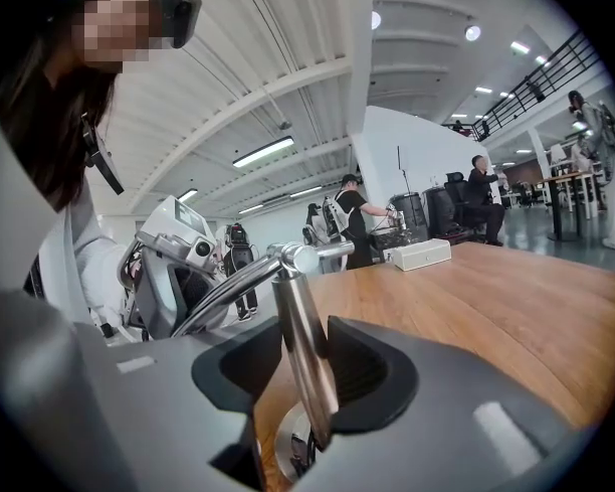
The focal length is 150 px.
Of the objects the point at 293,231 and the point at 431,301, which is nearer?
the point at 431,301

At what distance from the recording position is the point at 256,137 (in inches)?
89.84

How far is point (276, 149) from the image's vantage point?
2.330m

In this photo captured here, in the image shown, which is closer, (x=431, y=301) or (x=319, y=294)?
(x=431, y=301)

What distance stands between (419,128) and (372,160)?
1.861 m

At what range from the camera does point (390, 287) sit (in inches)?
20.09

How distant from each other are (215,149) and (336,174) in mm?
3448

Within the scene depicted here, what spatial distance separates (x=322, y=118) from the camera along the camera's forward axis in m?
2.153

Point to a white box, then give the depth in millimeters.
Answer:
(416,254), 582 millimeters

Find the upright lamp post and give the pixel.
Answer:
[296, 312]

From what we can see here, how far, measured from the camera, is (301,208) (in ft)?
16.512

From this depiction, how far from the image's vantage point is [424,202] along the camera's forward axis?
2.619m

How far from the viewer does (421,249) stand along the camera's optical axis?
60.1 centimetres

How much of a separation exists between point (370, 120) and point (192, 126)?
3.438 metres

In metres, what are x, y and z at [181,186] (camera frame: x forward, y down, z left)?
(2.945, -1.437, 3.087)

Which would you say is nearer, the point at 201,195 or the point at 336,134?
the point at 336,134

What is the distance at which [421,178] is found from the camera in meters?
2.592

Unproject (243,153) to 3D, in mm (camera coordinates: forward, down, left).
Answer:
(2652, -1862, 1290)

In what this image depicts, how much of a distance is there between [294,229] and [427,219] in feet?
12.602
